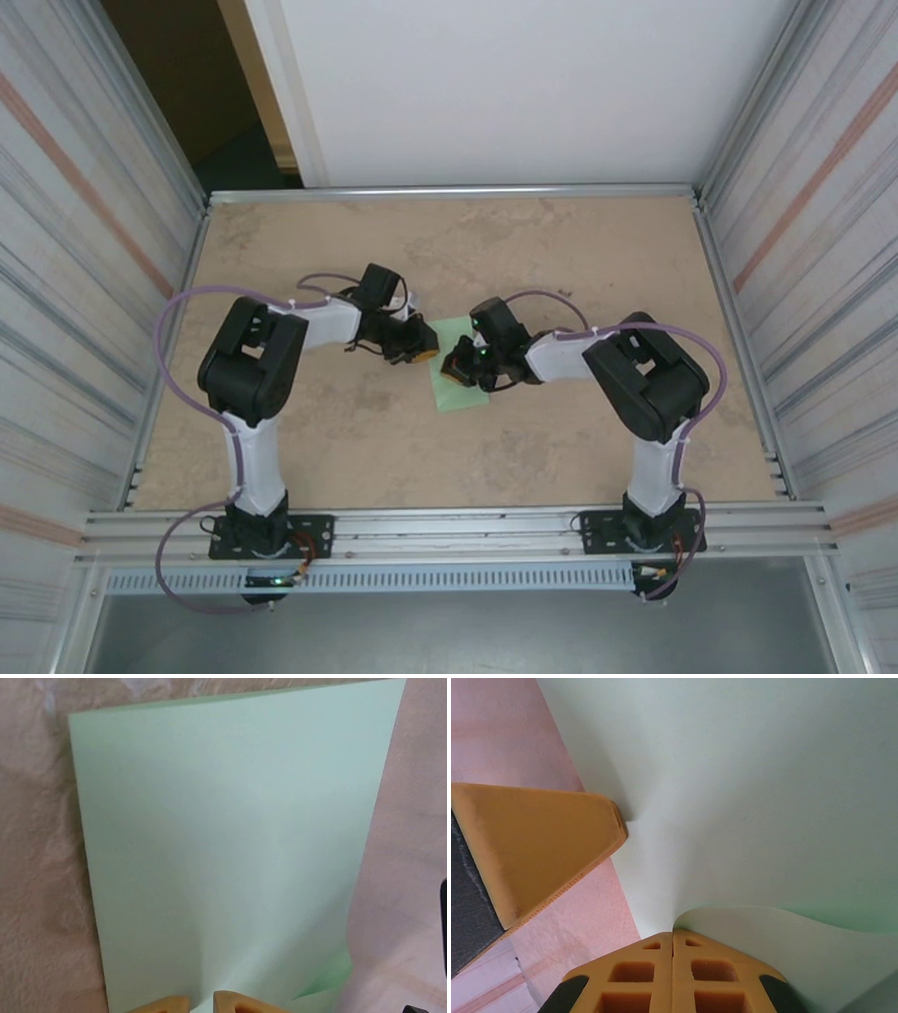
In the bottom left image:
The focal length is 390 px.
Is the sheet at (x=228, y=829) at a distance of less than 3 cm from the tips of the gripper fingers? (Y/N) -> N
